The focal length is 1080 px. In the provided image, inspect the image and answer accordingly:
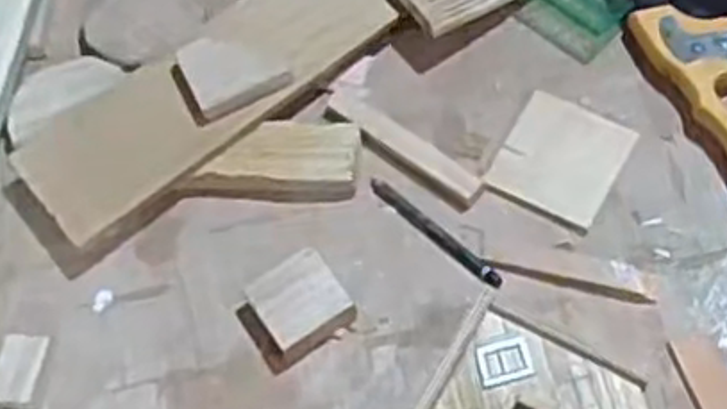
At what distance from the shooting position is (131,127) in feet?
2.431

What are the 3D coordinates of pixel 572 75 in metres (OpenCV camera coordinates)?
(0.145, -0.090, 0.737)

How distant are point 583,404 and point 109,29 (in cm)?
41.2

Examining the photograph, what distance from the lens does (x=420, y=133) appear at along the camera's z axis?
0.729 m

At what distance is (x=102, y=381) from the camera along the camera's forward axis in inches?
27.36

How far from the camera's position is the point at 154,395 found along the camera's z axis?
0.687m

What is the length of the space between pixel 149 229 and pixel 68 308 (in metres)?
0.067

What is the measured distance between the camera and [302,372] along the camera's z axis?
26.69 inches

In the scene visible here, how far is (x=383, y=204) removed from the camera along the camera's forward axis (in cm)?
71.6

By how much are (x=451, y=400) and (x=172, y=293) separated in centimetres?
19.4

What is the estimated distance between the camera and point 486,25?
2.495ft

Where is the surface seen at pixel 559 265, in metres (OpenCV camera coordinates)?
(0.126, 0.039, 0.683)

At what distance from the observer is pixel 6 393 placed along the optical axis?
684 millimetres

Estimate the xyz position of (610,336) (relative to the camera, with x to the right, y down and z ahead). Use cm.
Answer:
(15.3, 8.3, 66.0)

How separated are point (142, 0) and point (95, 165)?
129mm

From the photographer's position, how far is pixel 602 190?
0.695m
